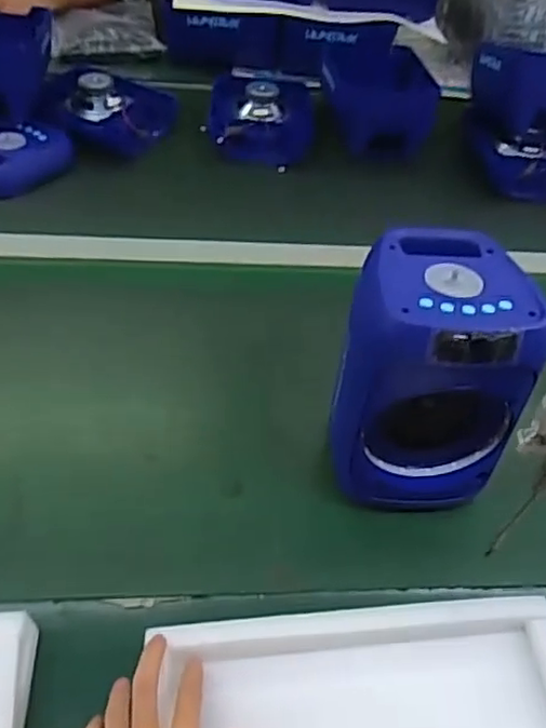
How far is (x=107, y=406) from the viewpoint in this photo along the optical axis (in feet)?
3.105

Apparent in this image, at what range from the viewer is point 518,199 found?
121.3 centimetres

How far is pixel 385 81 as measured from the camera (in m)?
1.221

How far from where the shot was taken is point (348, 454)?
2.249 feet

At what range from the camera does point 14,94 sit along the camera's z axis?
1112 mm

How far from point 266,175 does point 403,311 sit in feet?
2.423

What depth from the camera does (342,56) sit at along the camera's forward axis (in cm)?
128.8

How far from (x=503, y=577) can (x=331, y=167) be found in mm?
784

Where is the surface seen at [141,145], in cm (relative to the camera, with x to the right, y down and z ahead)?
(-22.4, -37.2, 118.1)

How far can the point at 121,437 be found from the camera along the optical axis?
3.095ft

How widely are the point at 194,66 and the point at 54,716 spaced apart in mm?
1252

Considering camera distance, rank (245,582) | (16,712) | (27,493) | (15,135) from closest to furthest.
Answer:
(16,712), (27,493), (245,582), (15,135)

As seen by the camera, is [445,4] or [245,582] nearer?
[245,582]

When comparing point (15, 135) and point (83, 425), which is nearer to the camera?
point (83, 425)

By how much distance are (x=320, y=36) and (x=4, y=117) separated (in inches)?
24.12

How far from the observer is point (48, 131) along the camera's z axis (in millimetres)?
1140

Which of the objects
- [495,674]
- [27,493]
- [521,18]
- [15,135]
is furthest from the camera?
[521,18]

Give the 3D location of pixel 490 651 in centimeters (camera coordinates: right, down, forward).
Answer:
(19.3, 25.7, 59.3)

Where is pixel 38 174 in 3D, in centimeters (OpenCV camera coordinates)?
(-38.0, -30.7, 112.6)

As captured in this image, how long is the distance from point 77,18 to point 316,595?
1.280 meters

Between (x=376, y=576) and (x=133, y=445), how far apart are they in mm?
393

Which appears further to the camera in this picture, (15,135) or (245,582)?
(15,135)

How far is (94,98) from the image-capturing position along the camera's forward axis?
3.842ft
